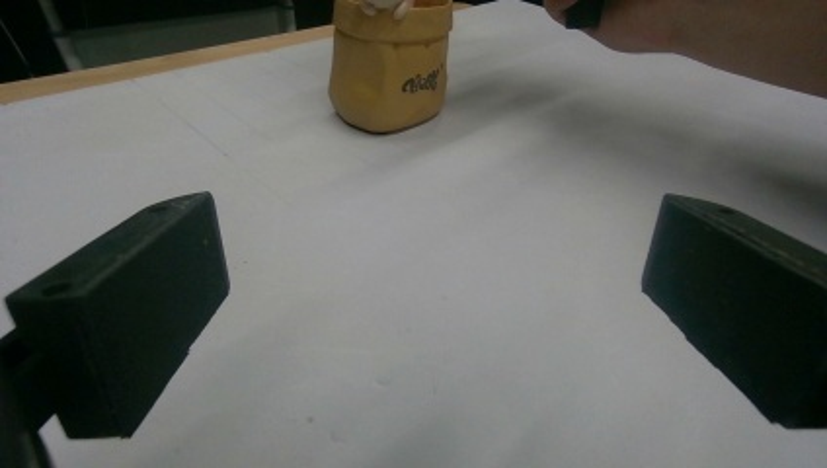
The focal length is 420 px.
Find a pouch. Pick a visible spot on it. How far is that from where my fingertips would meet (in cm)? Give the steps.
Where the fingertips would meet: at (433, 216), depth ≈ 10.8 cm
Pouch: at (389, 73), depth ≈ 26.2 cm
Forward = object depth − fingertip depth = 26.2 − 10.8 = 15.4 cm
Right of the fingertips ≈ -2.0 cm
Down from the fingertips ≈ -9.6 cm
Total distance = √(forward² + right² + down²) = √(15.4² + (-2.0)² + (-9.6)²) = 18.3 cm
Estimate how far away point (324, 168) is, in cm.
25.3
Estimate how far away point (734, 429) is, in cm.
14.6
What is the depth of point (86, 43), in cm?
131.2
